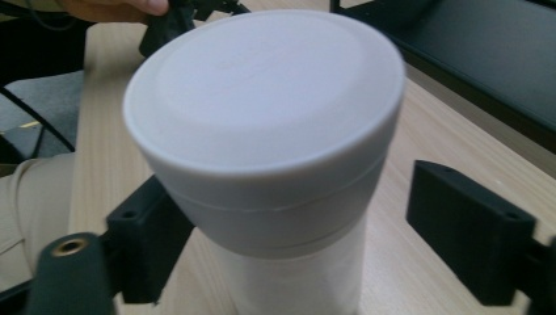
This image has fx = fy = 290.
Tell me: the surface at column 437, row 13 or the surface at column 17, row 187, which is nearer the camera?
The surface at column 17, row 187 is the nearer one.
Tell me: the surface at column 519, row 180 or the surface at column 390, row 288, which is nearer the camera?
The surface at column 390, row 288 is the nearer one.
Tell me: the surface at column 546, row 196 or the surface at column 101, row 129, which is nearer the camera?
The surface at column 546, row 196 is the nearer one.
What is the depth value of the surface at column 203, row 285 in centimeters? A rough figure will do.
The depth is 18 cm.
